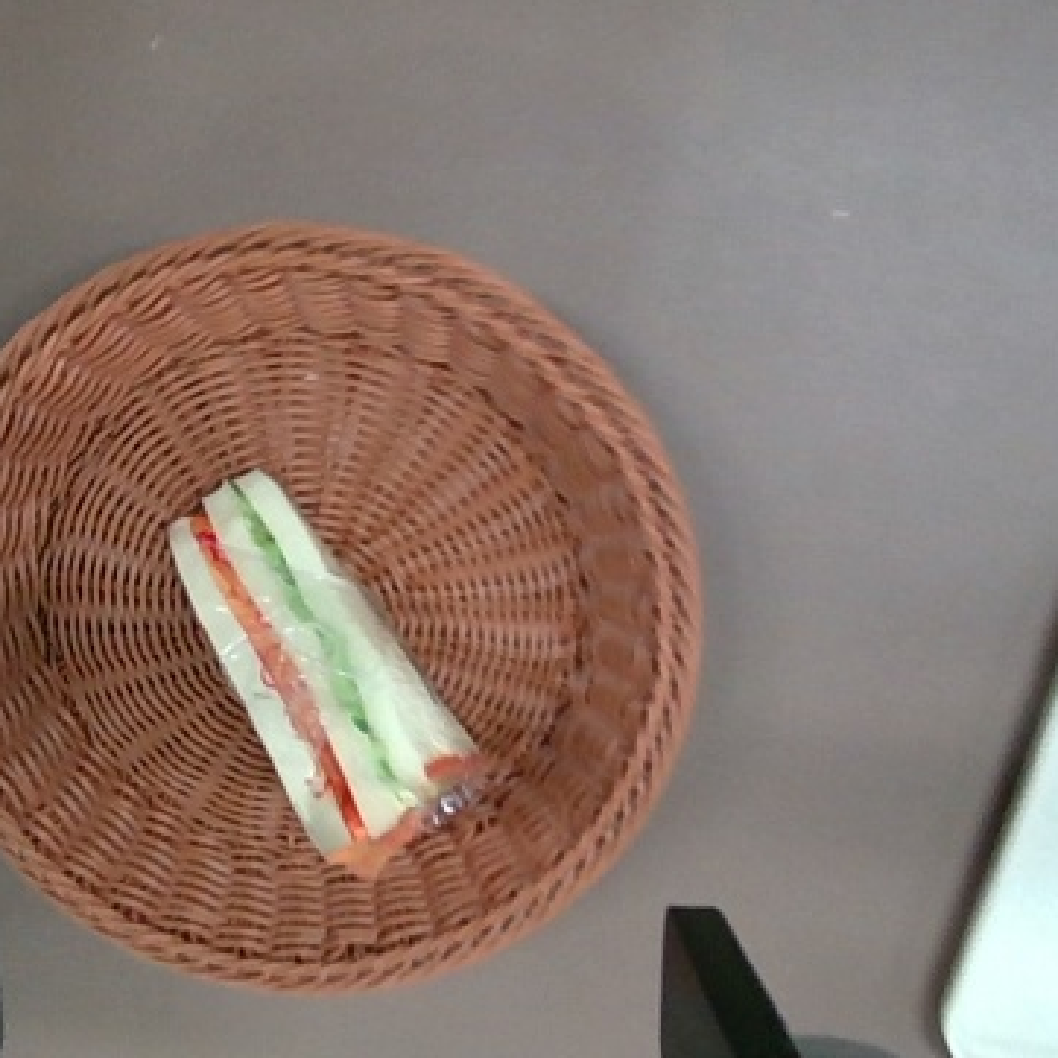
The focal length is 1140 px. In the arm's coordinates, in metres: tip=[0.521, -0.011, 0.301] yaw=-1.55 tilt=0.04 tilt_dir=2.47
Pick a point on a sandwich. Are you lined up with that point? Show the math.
Sandwich: at (322, 673)
Spot straight below the gripper: (404, 552)
Error right in the image ≈ -0.026 m
Error up in the image ≈ -0.027 m
Image right, in the arm's axes = (cos(yaw), sin(yaw)) = (cos(-1.55), sin(-1.55)) = (0.021, -1.000)
Image up, in the arm's axes = (-sin(yaw), cos(yaw)) = (1.000, 0.021)
Move = error right · image right + error up · image up = -0.026 · (0.021, -1.000) + (-0.027) · (1.000, 0.021) = (-0.028, 0.025) m
Goal = tip + move = (0.521, -0.011) + (-0.028, 0.025) = (0.493, 0.014) m
Distance to move = √((-0.028)² + 0.025²) = 0.038 m
Lined up (within 0.02 m)? 0.038 ≥ 0.02, so no
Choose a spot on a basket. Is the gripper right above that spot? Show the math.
Basket: at (54, 469)
Spot straight below the gripper: (404, 552)
Error right in the image ≈ -0.136 m
Error up in the image ≈ 0.034 m
Image right, in the arm's axes = (cos(yaw), sin(yaw)) = (cos(-1.55), sin(-1.55)) = (0.021, -1.000)
Image up, in the arm's axes = (-sin(yaw), cos(yaw)) = (1.000, 0.021)
Move = error right · image right + error up · image up = -0.136 · (0.021, -1.000) + 0.034 · (1.000, 0.021) = (0.031, 0.137) m
Goal = tip + move = (0.521, -0.011) + (0.031, 0.137) = (0.552, 0.126) m
Distance to move = √(0.031² + 0.137²) = 0.140 m
Lined up (within 0.02 m)? 0.140 ≥ 0.02, so no
